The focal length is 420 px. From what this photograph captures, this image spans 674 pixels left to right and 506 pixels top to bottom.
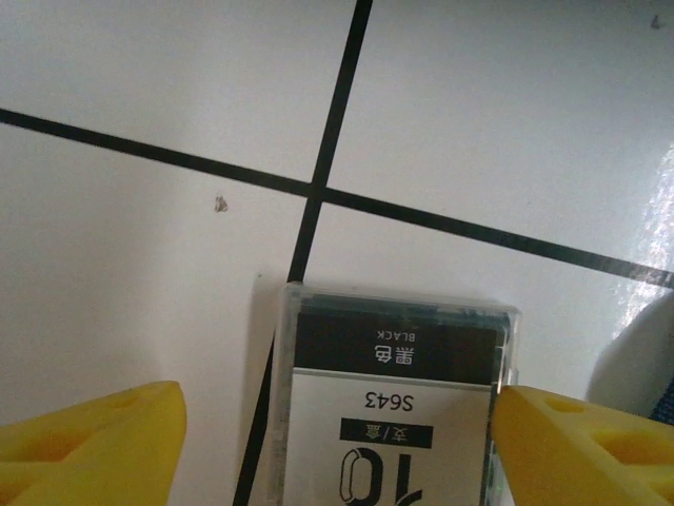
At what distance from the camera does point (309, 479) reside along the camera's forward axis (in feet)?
0.323

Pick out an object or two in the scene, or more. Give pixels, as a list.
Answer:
- small clear labelled box (398, 358)

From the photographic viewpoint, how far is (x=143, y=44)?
108mm

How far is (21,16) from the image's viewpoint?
111 millimetres

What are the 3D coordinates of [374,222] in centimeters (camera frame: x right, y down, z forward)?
(1.0, -0.8, 10.5)

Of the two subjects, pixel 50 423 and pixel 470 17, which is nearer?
pixel 50 423

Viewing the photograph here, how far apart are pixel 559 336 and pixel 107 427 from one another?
0.100m

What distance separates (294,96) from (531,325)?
8.2 centimetres

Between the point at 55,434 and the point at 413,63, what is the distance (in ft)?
0.355

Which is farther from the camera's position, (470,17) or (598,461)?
(470,17)

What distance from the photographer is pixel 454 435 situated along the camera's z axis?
9.5cm

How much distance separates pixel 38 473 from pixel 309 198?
2.94 inches

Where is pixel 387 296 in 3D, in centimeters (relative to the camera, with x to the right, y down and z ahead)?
(1.3, 1.0, 10.5)

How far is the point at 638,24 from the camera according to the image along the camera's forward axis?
0.322ft

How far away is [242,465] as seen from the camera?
110 millimetres

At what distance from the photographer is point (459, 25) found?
10.2cm

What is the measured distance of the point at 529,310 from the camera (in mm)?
102
